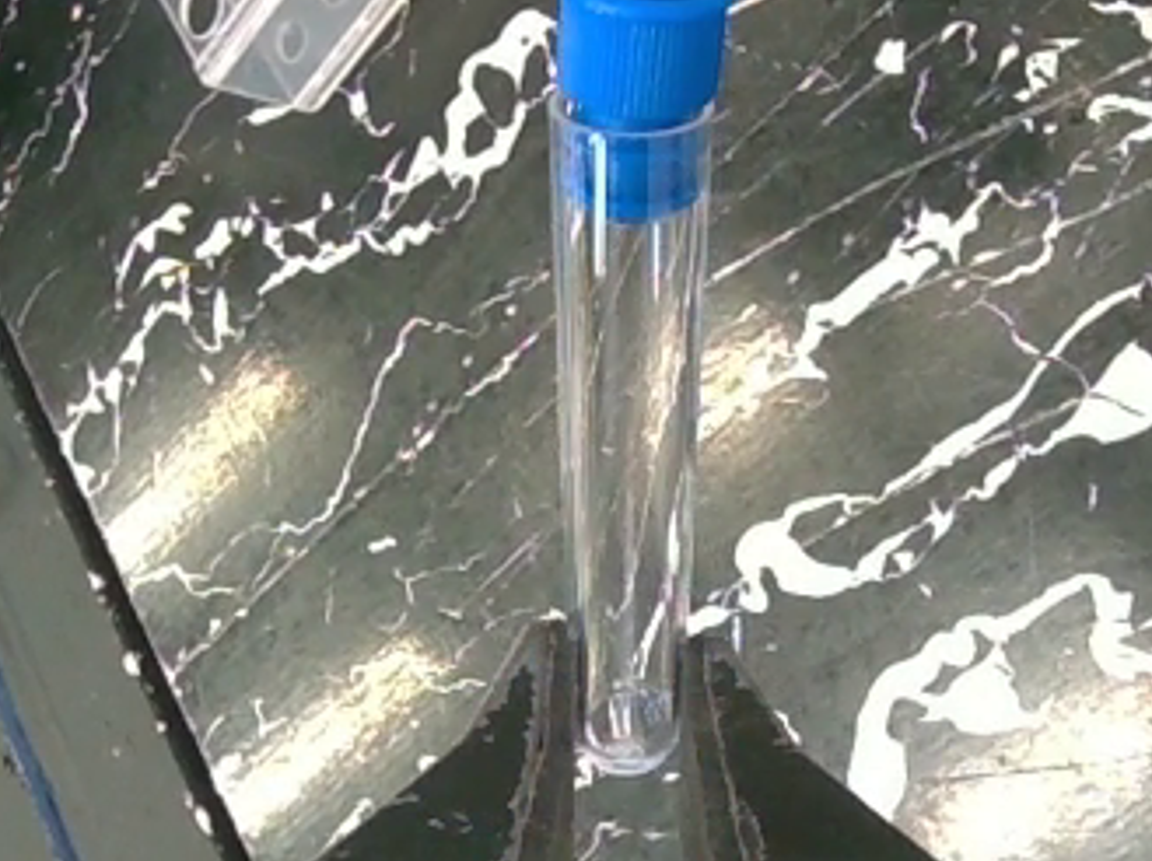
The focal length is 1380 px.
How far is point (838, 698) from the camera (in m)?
0.274
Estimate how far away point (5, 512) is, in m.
0.419
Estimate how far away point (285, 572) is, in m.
0.357
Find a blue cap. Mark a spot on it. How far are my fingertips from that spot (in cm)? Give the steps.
Where the fingertips would meet: pixel (631, 663), depth ≈ 14.9 cm
Blue cap: pixel (646, 12), depth ≈ 9.6 cm
Ahead = object depth − fingertip depth = 9.6 − 14.9 = -5.3 cm
Right of the fingertips ≈ 0.2 cm
Down from the fingertips ≈ -5.2 cm
Total distance = √(ahead² + right² + down²) = √((-5.3)² + 0.2² + (-5.2)²) = 7.4 cm
